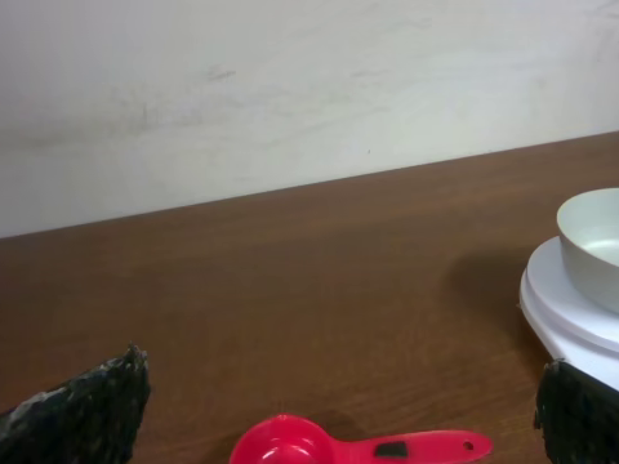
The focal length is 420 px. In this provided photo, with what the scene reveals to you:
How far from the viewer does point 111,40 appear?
53.4 cm

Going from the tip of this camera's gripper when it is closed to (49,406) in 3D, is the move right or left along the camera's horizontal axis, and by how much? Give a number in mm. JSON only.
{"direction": "left", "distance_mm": 50}

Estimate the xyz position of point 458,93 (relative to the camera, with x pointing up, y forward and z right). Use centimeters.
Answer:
(20.1, 58.8, 21.6)

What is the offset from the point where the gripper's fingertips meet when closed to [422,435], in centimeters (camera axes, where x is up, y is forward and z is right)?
(-8.8, 15.0, 5.9)

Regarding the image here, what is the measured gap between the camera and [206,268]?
47.7 centimetres

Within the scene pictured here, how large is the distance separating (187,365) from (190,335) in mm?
36

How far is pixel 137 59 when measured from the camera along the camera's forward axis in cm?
54.6

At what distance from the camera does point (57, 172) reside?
1.979ft

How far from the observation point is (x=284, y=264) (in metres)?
0.456

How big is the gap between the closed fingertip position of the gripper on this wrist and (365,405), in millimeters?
211

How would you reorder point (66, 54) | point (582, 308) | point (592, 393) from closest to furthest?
point (592, 393) → point (582, 308) → point (66, 54)

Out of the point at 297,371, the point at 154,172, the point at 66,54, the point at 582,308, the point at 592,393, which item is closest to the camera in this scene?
the point at 592,393

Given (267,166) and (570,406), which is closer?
(570,406)

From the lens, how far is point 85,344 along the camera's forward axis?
397 millimetres

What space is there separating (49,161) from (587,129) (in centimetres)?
79.6

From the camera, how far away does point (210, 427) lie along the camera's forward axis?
295 millimetres

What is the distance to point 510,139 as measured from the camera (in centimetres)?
62.6

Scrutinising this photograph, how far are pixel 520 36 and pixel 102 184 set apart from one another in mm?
621

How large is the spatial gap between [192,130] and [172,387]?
36.7cm

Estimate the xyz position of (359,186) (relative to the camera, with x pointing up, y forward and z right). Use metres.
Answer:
(0.066, 0.603, 0.073)

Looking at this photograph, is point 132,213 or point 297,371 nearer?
point 297,371

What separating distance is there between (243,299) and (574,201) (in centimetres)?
30.4

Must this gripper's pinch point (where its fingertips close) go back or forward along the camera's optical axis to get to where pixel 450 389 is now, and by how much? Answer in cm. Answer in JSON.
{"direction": "forward", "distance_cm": 18.7}

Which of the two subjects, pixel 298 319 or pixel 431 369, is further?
pixel 298 319

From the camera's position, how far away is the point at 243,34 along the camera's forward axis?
538mm

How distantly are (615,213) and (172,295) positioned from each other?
16.26 inches

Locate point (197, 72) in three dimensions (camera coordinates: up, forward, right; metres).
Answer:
(0.206, 0.556, -0.143)
